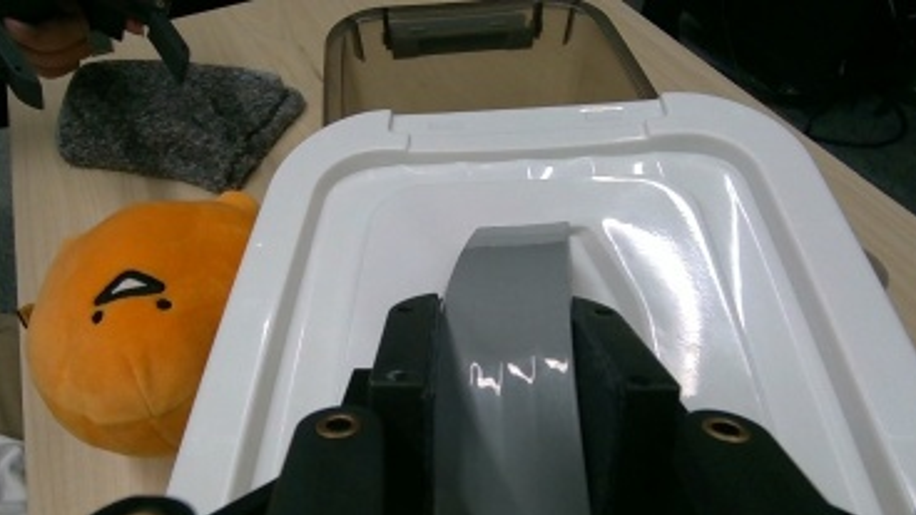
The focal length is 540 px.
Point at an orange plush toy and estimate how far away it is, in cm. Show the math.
Position in the image: (140, 277)
Edge pixels: (84, 442), (164, 203)
Apparent size = sqrt((164 - 84)**2 + (442 - 203)**2) = 252 px
Actual size ~ 11.7 cm
Depth = focal length * actual size / apparent size = 540 * 11.7 / 252 = 25.1 cm
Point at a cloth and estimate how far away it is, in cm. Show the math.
Position in the image: (195, 130)
Edge pixels: (64, 102), (278, 138)
Apparent size = sqrt((278 - 64)**2 + (138 - 102)**2) = 217 px
Actual size ~ 16.4 cm
Depth = focal length * actual size / apparent size = 540 * 16.4 / 217 = 40.8 cm
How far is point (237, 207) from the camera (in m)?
0.305
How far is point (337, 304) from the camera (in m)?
0.158
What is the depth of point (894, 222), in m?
0.399
